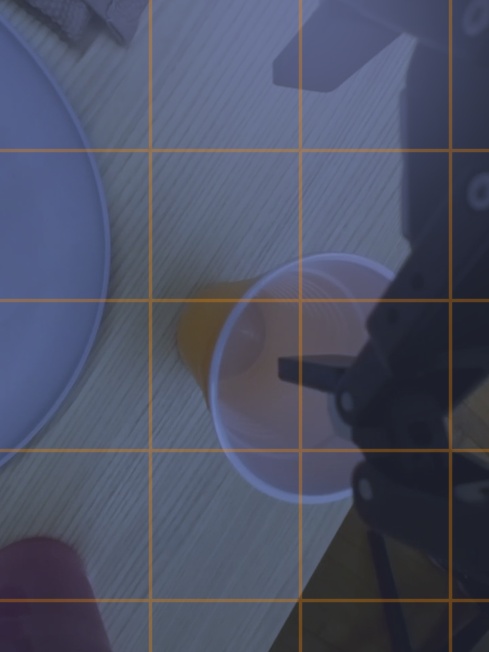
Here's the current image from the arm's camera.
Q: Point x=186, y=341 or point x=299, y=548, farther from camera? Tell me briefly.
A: Looks like point x=299, y=548.
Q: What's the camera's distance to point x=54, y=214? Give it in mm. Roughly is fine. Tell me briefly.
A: The camera is 241 millimetres from point x=54, y=214.
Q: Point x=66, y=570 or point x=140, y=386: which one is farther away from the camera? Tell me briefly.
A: Point x=140, y=386, it's more distant.
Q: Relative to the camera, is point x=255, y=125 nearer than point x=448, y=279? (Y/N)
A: N
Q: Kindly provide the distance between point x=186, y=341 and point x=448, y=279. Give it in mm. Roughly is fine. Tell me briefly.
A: 178 millimetres or so.
